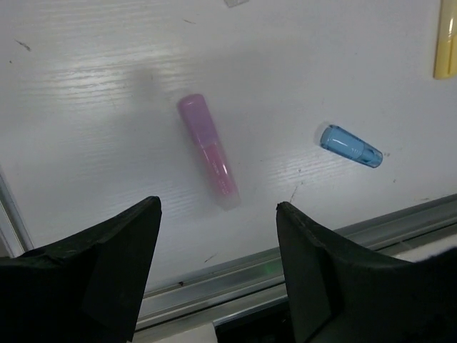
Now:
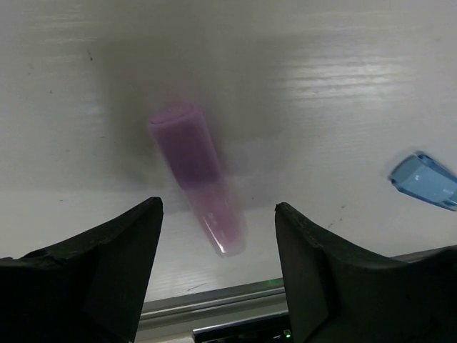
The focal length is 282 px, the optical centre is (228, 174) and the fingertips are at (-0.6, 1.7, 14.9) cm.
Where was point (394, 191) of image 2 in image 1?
[326, 151]
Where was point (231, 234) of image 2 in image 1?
[229, 185]
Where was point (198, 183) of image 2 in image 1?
[205, 139]
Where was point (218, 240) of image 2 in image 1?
[221, 189]
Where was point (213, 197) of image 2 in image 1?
[215, 149]
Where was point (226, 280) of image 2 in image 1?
[232, 249]
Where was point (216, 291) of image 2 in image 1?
[227, 267]
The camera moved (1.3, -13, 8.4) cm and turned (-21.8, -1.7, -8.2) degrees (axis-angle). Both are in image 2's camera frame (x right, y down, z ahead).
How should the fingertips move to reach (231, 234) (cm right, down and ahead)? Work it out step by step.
In image 1: (229, 185)
Lens distortion: small
Corrected for the turn = (229, 185) rotated by (21.8, 1.7, 8.2) degrees = (244, 75)
Parallax in y = 75 − 234 = -159 px
Pixels from centre = 75 − 174 = -99 px
Depth = (focal length × move down − pixels from centre × move ahead) / parallax = (282 × (-13) − (-99) × 8.4) / (-159) = (-3666 − (-831.6)) / (-159) = -2834.4 / (-159) = 17.8 cm
Right of the camera = (x − centre x) × depth / focal length = (231 − 228) × 17.8 / 282 = 0.2 cm
Down from the camera = (y − centre y) × depth / focal length = (234 − 174) × 17.8 / 282 = 3.8 cm
Offset = (right, down, depth) − fingertips = (0.2, 3.8, 17.8) − (-0.6, 1.7, 14.9) = (0.8, 2.1, 2.9) cm
If I closed now, would that point be between the fingertips? no
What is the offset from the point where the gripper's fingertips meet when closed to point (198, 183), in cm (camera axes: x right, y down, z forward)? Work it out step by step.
In image 1: (205, 139)
Lens distortion: small
Corrected for the turn = (205, 139) rotated by (21.8, 1.7, 8.2) degrees = (225, 16)
Parallax in y = 16 − 183 = -167 px
Pixels from centre = 16 − 174 = -158 px
Depth = (focal length × move down − pixels from centre × move ahead) / parallax = (282 × (-13) − (-158) × 8.4) / (-167) = (-3666 − (-1327.2)) / (-167) = -2338.8 / (-167) = 14.0 cm
Right of the camera = (x − centre x) × depth / focal length = (198 − 228) × 14.0 / 282 = -1.5 cm
Down from the camera = (y − centre y) × depth / focal length = (183 − 174) × 14.0 / 282 = 0.4 cm
Offset = (right, down, depth) − fingertips = (-1.5, 0.4, 14.0) − (-0.6, 1.7, 14.9) = (-0.9, -1.3, -0.9) cm
If I closed now, would that point be between the fingertips? maybe
